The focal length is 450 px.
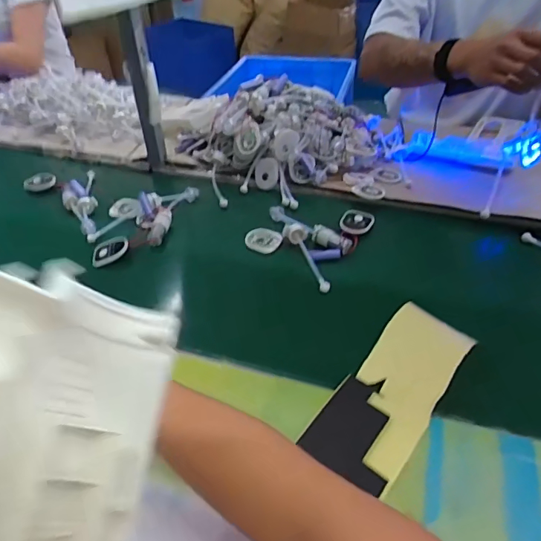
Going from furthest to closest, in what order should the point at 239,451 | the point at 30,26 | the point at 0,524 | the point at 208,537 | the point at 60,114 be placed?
the point at 30,26 → the point at 60,114 → the point at 208,537 → the point at 239,451 → the point at 0,524

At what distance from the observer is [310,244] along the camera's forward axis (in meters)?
0.747

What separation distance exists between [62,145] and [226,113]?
0.416m

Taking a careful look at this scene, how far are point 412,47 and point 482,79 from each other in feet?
0.717

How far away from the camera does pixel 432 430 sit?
46.8 centimetres

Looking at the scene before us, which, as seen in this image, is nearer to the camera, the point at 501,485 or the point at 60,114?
the point at 501,485

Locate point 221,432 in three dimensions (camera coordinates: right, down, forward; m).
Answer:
(-0.033, 0.110, 0.307)

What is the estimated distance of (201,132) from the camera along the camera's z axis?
980 millimetres

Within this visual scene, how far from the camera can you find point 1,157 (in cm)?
106.7

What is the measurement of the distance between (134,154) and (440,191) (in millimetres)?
696

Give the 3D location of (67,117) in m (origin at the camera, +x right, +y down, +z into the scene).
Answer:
(-0.486, -0.366, 1.084)

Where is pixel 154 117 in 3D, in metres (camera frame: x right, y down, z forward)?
(-0.230, -0.304, 0.899)

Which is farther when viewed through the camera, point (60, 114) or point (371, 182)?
point (60, 114)

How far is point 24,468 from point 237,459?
0.503ft

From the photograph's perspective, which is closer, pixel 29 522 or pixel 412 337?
pixel 29 522

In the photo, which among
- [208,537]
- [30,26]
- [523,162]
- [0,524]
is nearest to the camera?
[0,524]

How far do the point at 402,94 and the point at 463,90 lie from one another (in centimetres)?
40.2

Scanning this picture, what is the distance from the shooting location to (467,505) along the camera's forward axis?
414 mm

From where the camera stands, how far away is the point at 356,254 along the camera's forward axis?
1.156m

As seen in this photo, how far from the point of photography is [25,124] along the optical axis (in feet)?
3.665

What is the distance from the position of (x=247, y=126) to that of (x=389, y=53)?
1.279 feet

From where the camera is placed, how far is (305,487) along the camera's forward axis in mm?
279

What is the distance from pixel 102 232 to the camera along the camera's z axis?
0.774 metres
